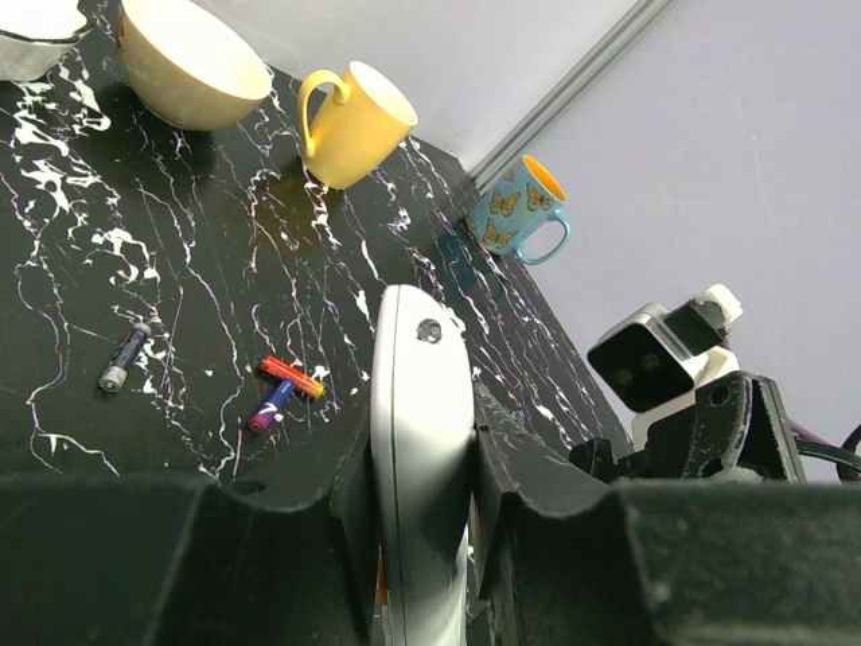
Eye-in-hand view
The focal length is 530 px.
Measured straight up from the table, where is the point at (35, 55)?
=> 0.029m
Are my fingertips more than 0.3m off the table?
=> no
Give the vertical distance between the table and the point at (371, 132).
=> 0.077m
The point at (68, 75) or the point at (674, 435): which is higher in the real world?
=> the point at (674, 435)
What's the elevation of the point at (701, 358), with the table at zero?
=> 0.207m
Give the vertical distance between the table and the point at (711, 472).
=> 0.202m
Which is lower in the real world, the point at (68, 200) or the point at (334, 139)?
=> the point at (68, 200)
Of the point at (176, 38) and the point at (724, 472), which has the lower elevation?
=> the point at (176, 38)
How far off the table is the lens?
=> 0.256m
